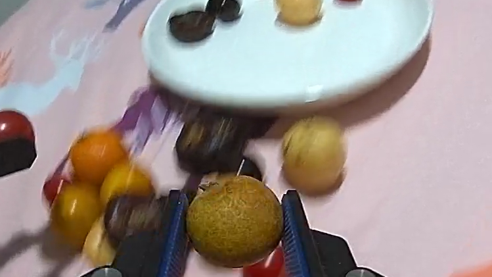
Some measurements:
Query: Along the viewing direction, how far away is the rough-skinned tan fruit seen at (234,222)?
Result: 11cm
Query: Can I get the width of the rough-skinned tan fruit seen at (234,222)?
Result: 3cm
